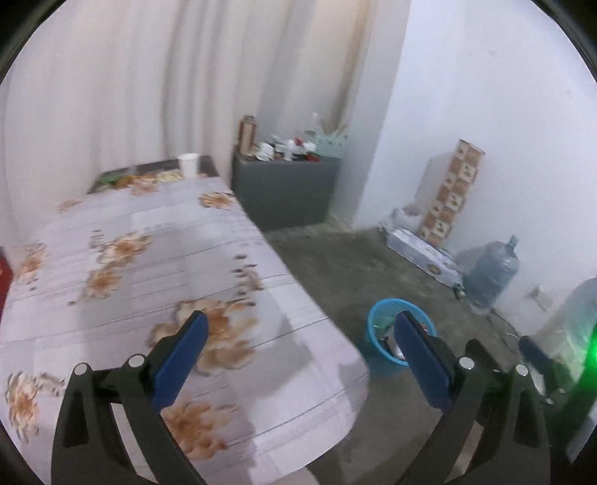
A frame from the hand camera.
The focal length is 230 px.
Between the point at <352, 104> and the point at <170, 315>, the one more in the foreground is the point at <170, 315>.
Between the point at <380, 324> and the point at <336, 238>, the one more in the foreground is the point at <380, 324>.
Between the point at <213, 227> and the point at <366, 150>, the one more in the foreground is the point at <213, 227>.
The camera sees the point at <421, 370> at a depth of 7.5 cm.
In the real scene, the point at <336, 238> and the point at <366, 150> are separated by 54.2 cm, point to point.
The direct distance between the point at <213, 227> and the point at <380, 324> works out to 56.7 cm.
